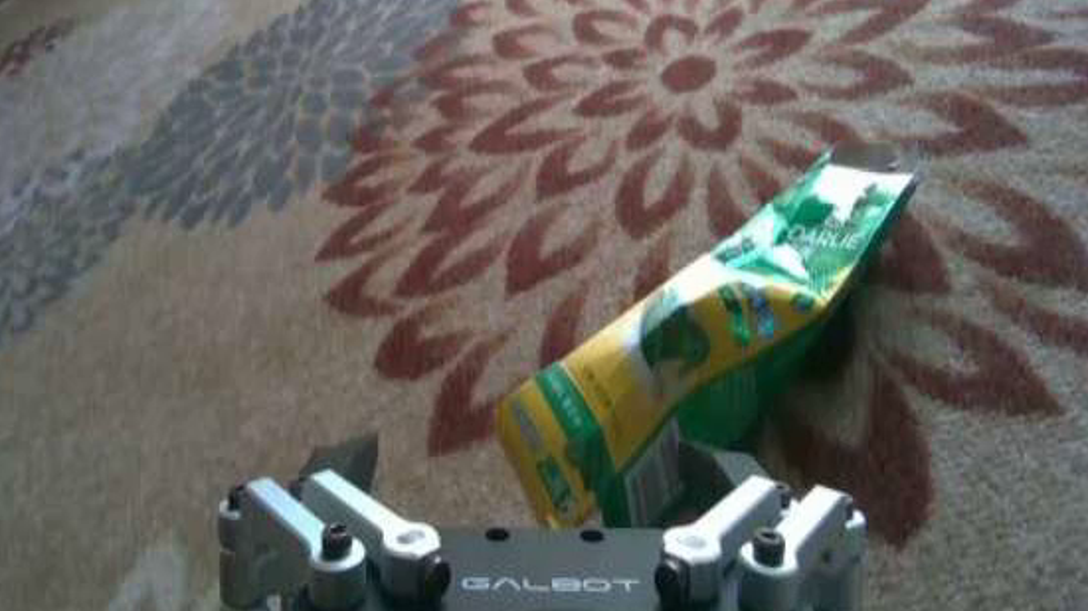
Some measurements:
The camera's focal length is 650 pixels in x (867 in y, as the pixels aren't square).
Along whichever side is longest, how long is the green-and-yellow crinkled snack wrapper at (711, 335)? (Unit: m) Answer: 0.197
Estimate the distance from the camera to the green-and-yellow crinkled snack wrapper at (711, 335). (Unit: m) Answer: 0.263
